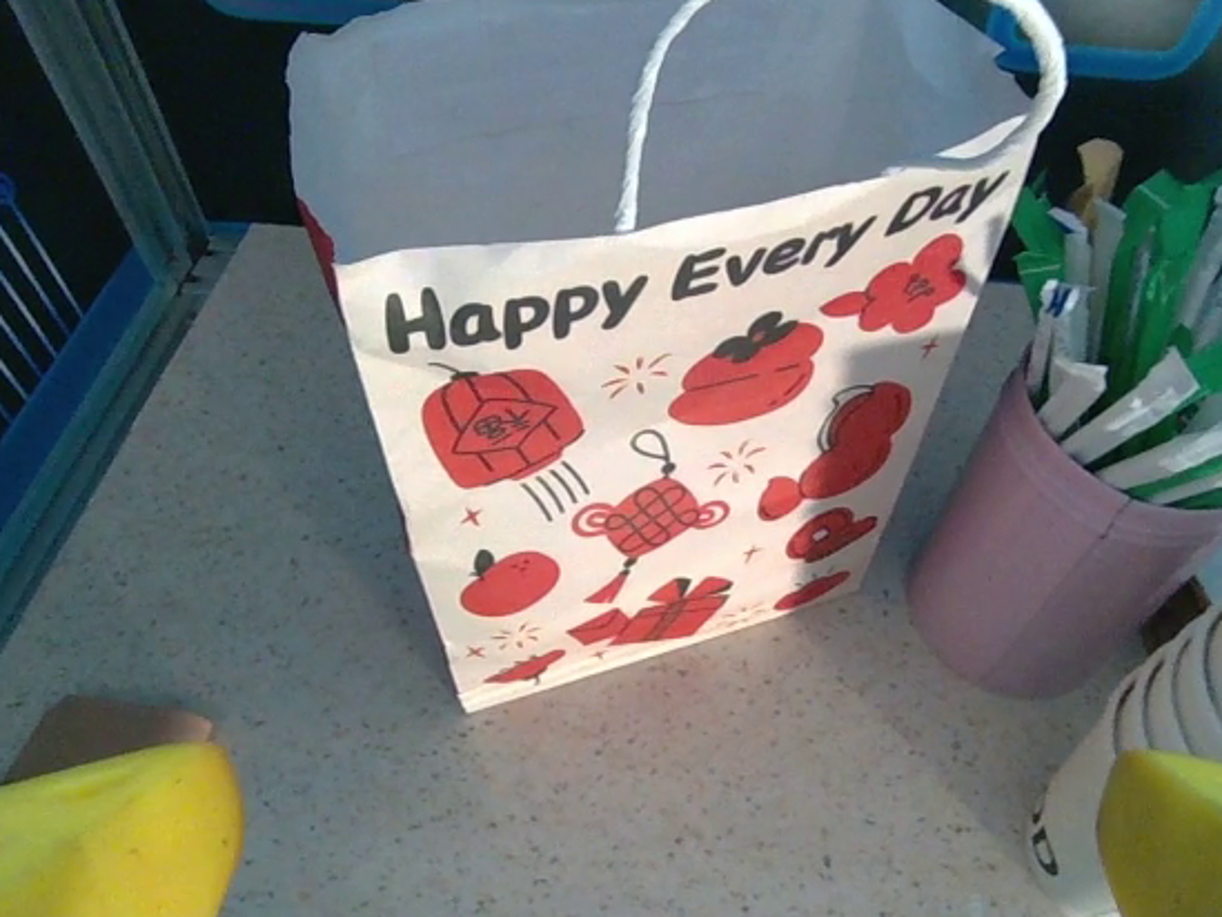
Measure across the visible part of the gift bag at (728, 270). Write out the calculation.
Actual size ≈ 20.5 cm
Edges: (362, 381), (1020, 183)
Size in pixels = √((1020 − 362)² + (381 − 183)²) = 687 px
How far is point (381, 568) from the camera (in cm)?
45.0
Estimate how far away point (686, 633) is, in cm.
41.6
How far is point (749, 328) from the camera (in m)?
0.266
